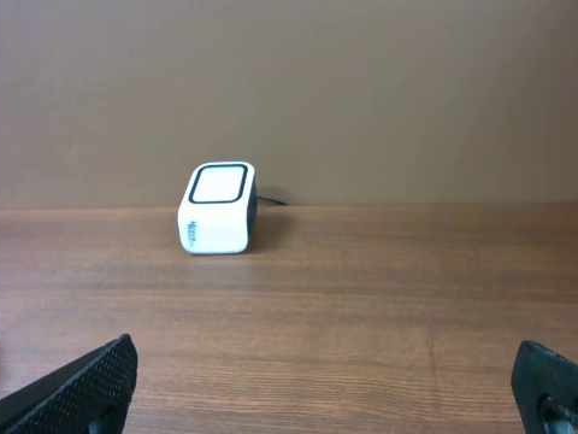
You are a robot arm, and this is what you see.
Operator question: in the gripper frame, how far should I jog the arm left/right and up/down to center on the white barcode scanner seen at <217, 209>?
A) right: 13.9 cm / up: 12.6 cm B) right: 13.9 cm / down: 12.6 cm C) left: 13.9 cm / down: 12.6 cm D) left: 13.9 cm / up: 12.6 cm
C
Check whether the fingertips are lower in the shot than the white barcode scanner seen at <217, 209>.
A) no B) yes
B
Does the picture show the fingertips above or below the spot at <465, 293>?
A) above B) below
B
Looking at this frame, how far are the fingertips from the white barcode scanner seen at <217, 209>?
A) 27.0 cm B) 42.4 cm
B
